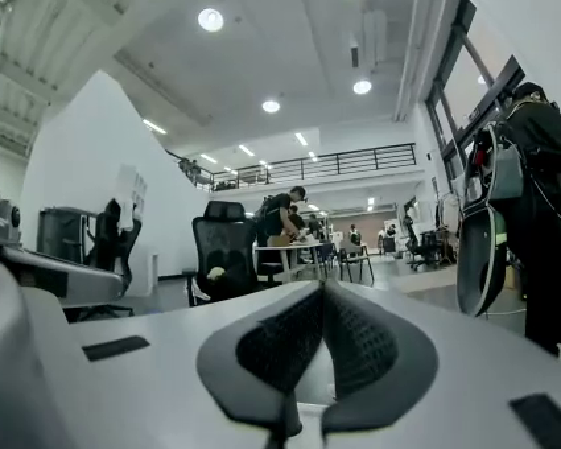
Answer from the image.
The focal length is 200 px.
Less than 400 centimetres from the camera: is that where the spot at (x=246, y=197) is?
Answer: No
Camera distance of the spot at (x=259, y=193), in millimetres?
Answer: Around 7006 millimetres.
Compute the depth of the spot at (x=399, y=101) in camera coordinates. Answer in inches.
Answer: Roughly 179.1 inches.
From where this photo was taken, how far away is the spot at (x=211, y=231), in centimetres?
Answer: Roughly 169.0 centimetres.
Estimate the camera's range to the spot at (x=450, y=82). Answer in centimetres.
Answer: I'd estimate 266.1 centimetres.
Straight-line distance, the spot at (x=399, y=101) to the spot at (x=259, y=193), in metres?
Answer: I get 5.562 metres.
